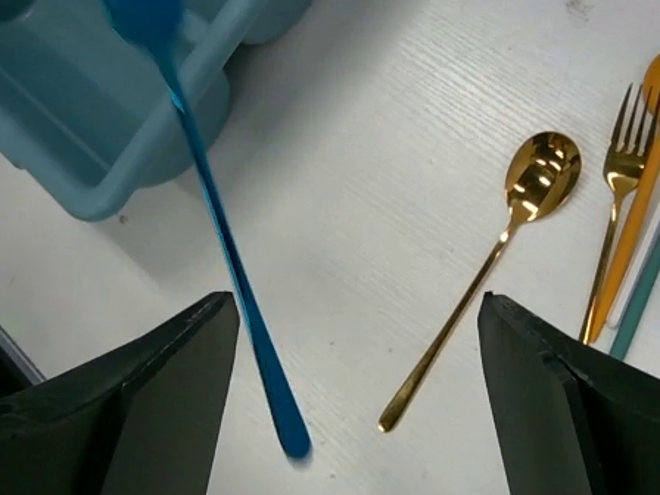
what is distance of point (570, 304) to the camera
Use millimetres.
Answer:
It's about 334 millimetres away.
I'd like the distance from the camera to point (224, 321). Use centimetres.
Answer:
Around 14.2 centimetres.
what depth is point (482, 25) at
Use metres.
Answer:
Roughly 0.369 metres.
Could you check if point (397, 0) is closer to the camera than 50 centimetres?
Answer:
Yes
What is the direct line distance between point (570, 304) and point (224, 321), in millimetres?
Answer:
That's roughly 253 millimetres.
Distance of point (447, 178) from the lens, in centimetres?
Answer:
The camera is 36.7 centimetres from point (447, 178).
